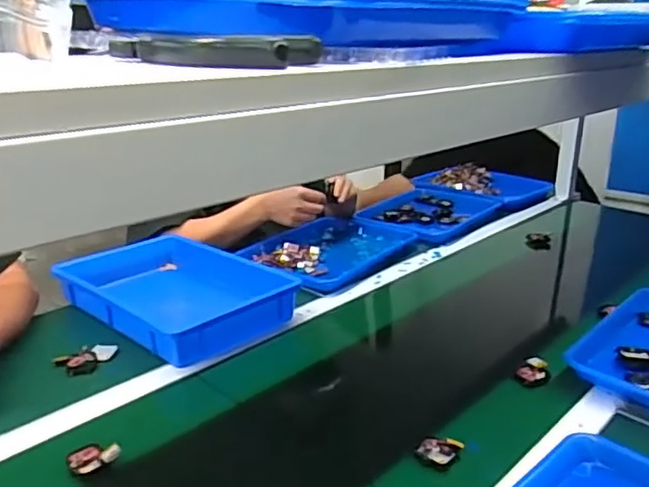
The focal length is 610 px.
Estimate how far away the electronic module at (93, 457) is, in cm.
64.6
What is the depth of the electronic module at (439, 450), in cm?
66.2
